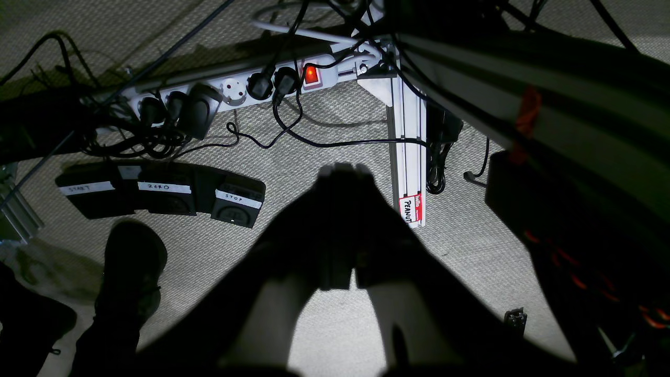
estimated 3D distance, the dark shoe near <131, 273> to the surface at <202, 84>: 45.5 centimetres
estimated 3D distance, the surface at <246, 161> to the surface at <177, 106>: 19.3 centimetres
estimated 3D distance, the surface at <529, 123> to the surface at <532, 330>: 124.6 centimetres
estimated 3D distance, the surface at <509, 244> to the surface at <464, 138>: 40.5 centimetres
